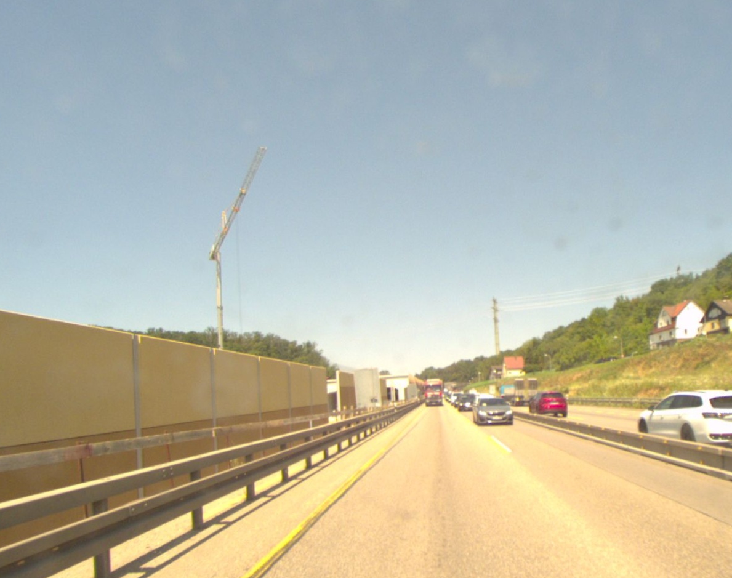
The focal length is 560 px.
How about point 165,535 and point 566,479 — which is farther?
point 566,479

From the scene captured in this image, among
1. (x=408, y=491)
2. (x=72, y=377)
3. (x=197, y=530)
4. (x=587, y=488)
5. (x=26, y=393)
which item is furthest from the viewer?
(x=72, y=377)

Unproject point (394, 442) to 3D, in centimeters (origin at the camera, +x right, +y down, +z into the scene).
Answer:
(112, 558, 1989)

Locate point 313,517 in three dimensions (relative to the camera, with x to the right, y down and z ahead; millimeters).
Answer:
(-734, 3255, 7720)

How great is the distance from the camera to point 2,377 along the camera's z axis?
432 inches

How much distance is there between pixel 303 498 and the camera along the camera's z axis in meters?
9.29

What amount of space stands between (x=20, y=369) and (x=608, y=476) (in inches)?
446

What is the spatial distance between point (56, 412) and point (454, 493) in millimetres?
8477

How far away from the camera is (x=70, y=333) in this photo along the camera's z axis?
514 inches

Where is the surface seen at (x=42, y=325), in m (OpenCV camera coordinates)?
(-6.34, 0.86, 12.23)

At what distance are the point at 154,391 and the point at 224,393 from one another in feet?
16.2

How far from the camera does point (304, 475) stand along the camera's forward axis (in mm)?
12312

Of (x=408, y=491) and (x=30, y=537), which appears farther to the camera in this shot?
(x=408, y=491)

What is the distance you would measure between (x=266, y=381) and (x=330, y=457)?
1056 cm

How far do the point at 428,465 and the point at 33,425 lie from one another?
26.7 feet

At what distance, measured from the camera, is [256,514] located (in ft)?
27.0

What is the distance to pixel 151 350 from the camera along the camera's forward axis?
53.4 ft

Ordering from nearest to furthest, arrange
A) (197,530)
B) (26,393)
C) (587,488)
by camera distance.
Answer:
(197,530), (587,488), (26,393)

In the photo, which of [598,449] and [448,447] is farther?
[448,447]

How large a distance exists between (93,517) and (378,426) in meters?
22.1

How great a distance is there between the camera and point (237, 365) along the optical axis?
22511 millimetres

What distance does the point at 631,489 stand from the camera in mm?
8294

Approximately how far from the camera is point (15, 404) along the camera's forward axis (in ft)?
36.6
